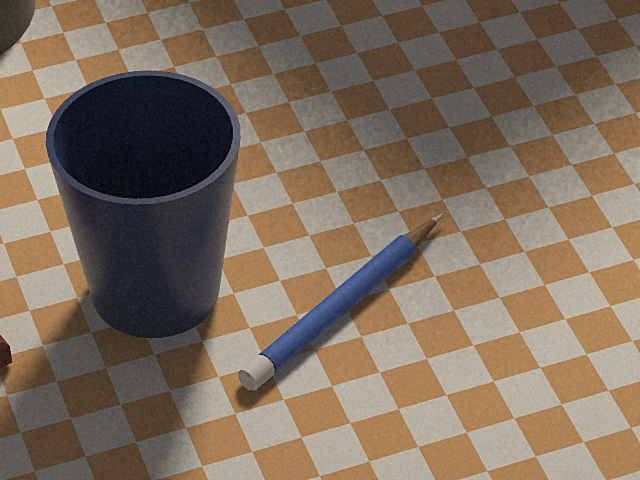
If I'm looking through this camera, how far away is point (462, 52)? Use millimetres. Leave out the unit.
1057
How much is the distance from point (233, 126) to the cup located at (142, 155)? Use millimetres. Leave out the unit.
61
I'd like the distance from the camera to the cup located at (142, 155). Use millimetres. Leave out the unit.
937
